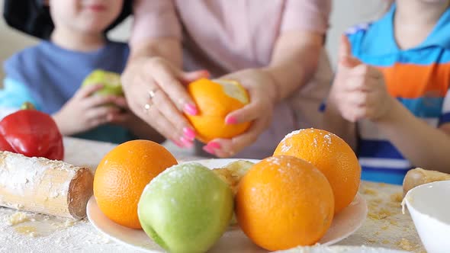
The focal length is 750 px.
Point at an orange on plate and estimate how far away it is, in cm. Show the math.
Pixel: (284, 203)
Edge pixels: (235, 200), (333, 206)
Span in pixels = sqrt((333 - 235)^2 + (206 - 200)^2) = 98 px
Actual span ≈ 7.8 cm
Distance = focal length * actual span / span in pixels = 750 * 7.8 / 98 = 59.7 cm
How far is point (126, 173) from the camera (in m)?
0.634
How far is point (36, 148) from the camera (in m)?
0.804
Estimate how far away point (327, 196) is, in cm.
59.5
